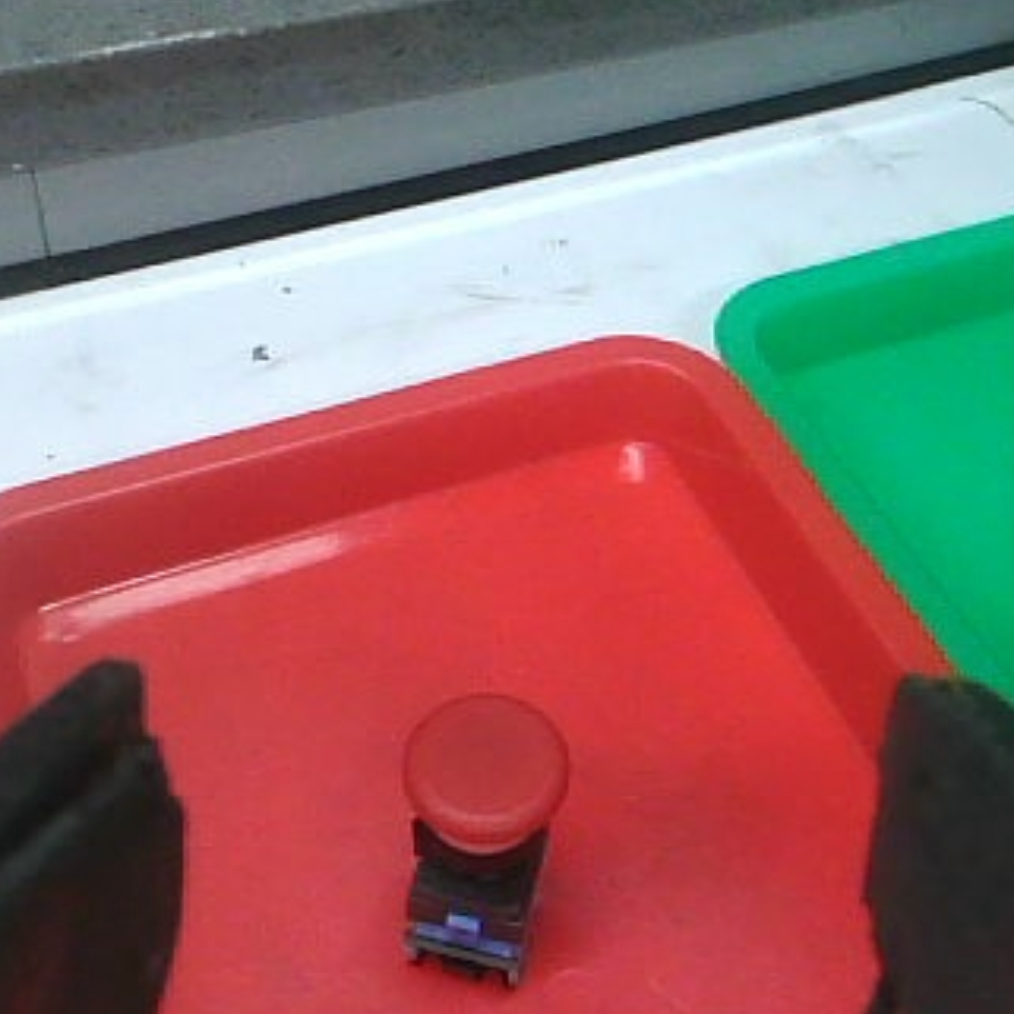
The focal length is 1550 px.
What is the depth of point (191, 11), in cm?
52.8
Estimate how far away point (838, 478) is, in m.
0.49
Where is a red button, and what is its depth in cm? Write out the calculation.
Pixel: (484, 759)
Endpoints: (405, 775), (567, 775)
Size in the image = 567 - 405 = 162 px
Physical size ≈ 3.6 cm
Distance from the camera = focal length · physical size / size in the image = 1550 · 3.6 / 162 = 34.4 cm
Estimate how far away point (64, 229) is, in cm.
56.3
